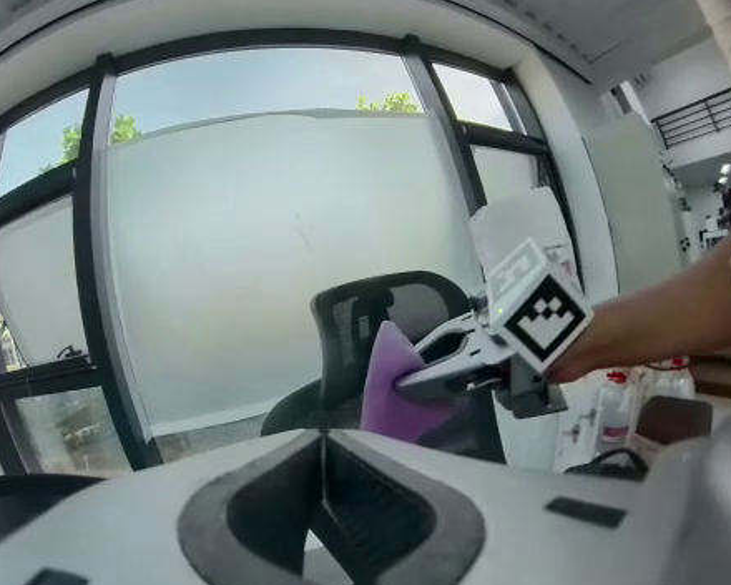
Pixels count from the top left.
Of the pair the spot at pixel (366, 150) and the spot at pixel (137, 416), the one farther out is the spot at pixel (366, 150).
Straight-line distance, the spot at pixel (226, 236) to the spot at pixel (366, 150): 73.5 centimetres.
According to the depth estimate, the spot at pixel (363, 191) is 106.5 centimetres from the camera.
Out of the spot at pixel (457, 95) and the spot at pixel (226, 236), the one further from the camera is the spot at pixel (457, 95).
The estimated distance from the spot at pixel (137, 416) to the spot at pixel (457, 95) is 239.8 centimetres.
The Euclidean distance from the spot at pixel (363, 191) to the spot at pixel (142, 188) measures 94.5 centimetres.
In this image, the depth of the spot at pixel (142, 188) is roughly 73.0 centimetres.
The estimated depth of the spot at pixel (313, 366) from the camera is 96.2 centimetres.
